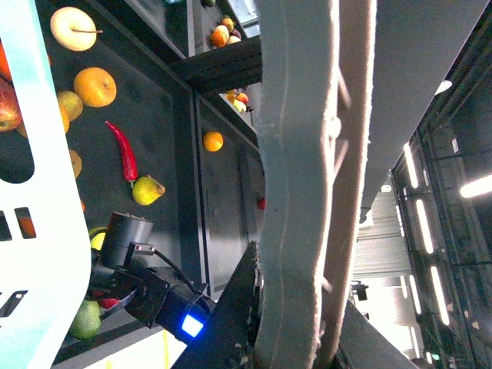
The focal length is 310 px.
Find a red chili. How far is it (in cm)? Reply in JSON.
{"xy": [123, 150], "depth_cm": 73.2}
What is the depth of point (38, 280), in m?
0.210
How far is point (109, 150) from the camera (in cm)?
70.7
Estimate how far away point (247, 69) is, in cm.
103.0
